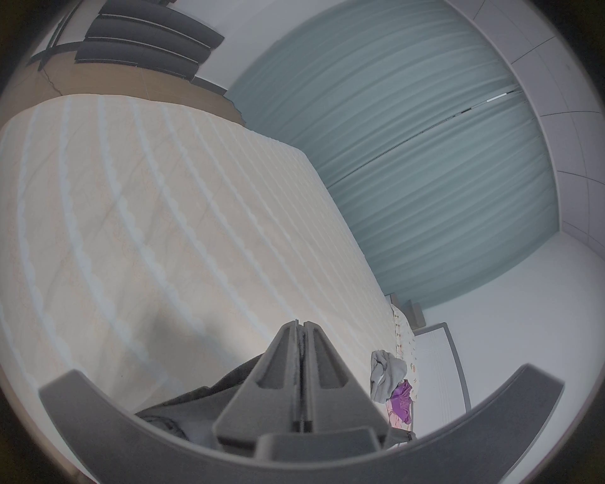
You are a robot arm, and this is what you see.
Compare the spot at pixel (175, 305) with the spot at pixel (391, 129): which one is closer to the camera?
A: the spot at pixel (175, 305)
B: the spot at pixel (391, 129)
A
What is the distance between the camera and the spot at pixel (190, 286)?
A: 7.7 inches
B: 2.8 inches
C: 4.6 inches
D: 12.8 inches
A
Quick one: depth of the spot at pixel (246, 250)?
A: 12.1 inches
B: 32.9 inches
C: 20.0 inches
A
